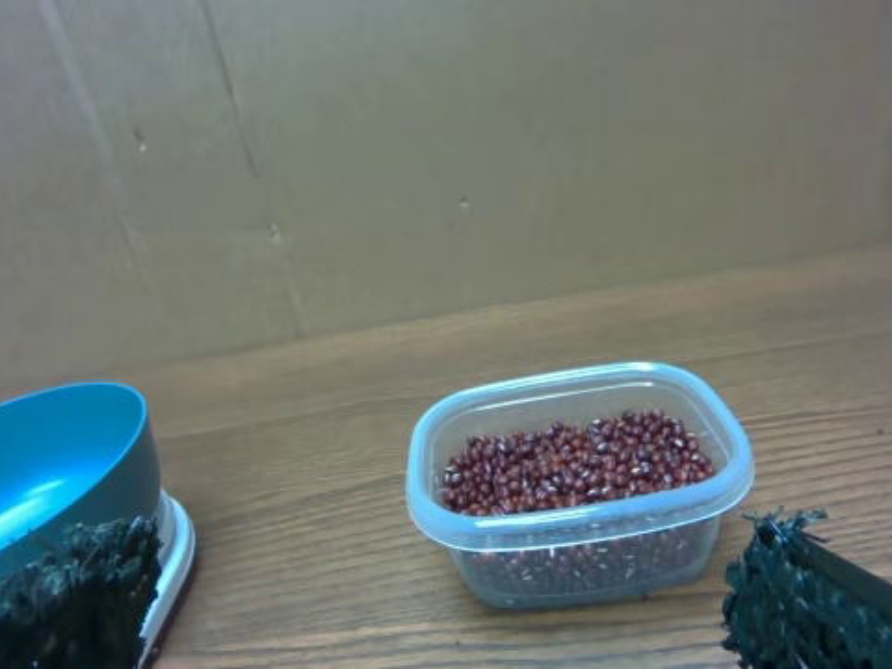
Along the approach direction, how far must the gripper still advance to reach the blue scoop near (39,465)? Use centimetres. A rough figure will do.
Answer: 24 cm
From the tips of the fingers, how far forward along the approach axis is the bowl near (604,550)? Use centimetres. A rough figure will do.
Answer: 13 cm
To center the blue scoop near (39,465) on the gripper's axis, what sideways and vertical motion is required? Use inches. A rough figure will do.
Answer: 11 in left, 7 in down
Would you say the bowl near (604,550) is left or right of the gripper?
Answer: right
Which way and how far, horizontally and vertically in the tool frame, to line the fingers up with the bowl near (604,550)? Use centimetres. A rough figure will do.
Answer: 7 cm right, 13 cm down
